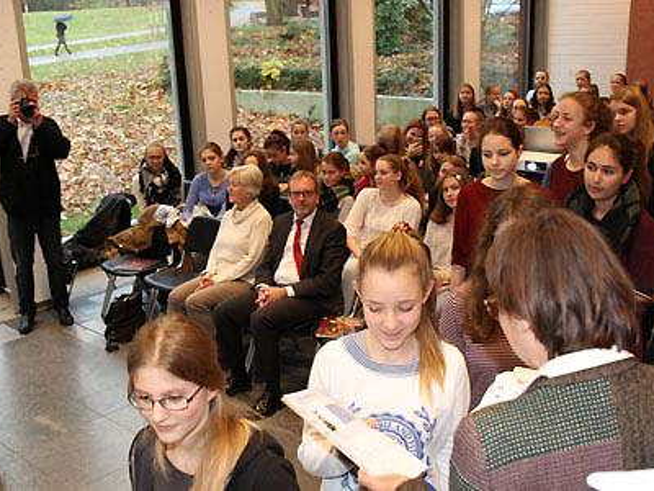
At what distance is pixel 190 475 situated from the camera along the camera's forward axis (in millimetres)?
1654

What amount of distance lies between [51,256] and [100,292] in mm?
798

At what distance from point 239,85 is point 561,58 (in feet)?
19.3

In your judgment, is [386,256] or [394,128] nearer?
[386,256]

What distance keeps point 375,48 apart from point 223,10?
7.33 feet

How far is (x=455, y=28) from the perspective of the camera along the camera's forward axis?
9.82 meters

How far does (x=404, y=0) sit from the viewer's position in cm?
921

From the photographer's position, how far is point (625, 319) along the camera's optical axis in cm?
123

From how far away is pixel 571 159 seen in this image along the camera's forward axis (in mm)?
3661

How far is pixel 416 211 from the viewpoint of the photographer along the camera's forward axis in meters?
4.66

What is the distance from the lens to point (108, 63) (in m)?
6.71

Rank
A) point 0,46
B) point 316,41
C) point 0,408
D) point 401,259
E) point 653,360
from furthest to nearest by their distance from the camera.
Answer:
point 316,41 > point 0,46 > point 0,408 > point 653,360 > point 401,259

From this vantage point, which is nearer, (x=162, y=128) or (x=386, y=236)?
(x=386, y=236)

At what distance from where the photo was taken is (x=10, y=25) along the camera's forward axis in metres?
5.66

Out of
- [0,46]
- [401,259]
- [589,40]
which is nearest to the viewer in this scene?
[401,259]

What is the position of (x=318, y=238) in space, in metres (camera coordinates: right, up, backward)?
(-0.05, 0.04, -4.28)

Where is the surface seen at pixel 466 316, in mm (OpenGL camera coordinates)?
(429, -218, -2313)

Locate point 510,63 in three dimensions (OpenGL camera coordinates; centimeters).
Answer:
(272, 270, -1116)

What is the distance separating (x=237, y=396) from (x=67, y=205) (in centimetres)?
314

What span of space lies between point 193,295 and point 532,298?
3552mm

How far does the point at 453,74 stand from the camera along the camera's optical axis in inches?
393

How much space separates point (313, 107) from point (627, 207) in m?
5.66

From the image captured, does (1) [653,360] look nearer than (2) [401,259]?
No
